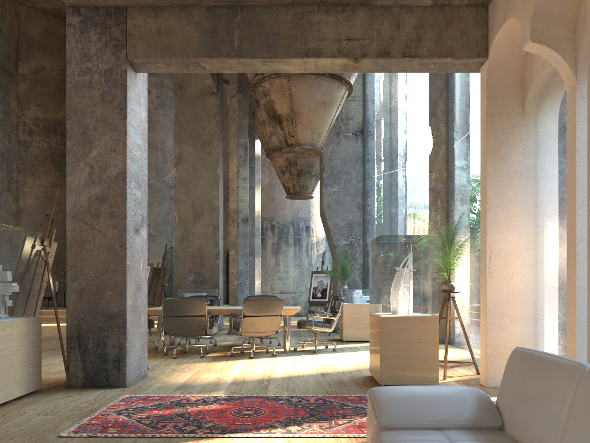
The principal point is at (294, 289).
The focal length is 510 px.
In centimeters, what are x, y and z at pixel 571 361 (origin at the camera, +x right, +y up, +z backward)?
(105, -27, -192)

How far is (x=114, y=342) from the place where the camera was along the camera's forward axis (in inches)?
202

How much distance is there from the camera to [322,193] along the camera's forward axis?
456 inches

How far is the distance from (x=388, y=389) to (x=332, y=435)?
1.09m

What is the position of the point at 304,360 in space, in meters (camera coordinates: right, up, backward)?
(0.13, -0.99, -7.13)

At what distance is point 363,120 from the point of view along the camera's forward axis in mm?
11550

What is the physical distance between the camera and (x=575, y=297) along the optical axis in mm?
4205

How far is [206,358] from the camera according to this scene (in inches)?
288

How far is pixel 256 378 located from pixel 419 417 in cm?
360

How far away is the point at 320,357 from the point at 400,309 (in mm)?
27334

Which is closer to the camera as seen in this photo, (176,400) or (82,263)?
(176,400)

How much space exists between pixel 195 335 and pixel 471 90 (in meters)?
10.3

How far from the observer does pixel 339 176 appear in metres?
11.6

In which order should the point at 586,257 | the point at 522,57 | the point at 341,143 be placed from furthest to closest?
1. the point at 341,143
2. the point at 522,57
3. the point at 586,257

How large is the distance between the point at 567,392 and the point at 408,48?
4.30m

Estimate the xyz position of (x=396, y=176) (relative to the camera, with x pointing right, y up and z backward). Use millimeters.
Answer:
(5326, 5959, -26672)

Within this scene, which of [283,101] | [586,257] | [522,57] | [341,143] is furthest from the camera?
[341,143]

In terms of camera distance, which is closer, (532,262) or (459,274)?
(532,262)

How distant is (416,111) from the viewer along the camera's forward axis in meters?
15.4

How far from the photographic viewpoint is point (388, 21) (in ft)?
16.8

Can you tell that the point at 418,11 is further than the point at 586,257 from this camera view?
Yes

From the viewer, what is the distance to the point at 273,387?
5.14 metres

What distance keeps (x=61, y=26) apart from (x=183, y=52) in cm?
1849
